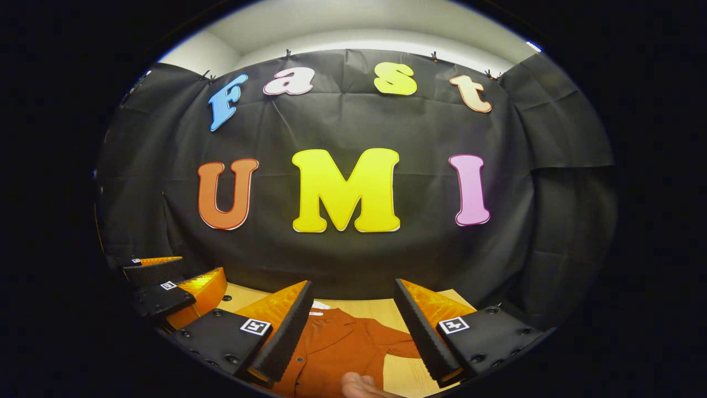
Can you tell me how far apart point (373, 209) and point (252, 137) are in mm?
534

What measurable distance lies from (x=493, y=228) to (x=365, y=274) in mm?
547

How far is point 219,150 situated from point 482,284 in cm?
128.8

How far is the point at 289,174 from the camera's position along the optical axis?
0.555 m

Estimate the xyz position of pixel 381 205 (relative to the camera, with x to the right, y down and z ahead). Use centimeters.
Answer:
(8.7, 0.8, 55.0)

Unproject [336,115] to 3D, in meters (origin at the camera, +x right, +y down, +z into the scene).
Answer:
(-0.060, -0.348, 0.553)

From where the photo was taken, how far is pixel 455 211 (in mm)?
551

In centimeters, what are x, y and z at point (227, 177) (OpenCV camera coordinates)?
(-47.9, -11.1, 54.8)

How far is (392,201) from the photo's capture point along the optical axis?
21.68 inches

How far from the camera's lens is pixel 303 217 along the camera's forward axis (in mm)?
553

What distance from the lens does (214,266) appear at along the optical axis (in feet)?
1.857

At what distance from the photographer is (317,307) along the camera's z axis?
0.528 metres

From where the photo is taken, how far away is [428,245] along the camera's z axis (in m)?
0.562

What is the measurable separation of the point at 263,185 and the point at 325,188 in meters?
0.225

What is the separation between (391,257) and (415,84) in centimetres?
78.8

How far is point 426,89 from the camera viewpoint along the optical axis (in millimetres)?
566

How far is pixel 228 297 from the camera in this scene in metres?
0.479
